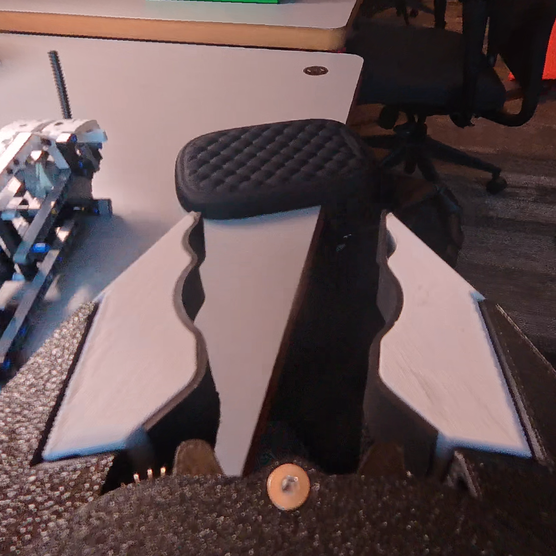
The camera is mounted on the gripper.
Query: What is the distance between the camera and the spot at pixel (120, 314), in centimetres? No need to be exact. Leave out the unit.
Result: 9
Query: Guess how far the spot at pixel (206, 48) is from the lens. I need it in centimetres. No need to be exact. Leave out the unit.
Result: 58
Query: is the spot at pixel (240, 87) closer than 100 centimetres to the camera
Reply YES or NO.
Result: YES
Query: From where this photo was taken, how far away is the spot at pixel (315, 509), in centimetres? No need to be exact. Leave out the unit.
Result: 5
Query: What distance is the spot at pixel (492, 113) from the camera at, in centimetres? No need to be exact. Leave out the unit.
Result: 103
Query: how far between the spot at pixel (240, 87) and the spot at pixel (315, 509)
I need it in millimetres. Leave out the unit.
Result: 518
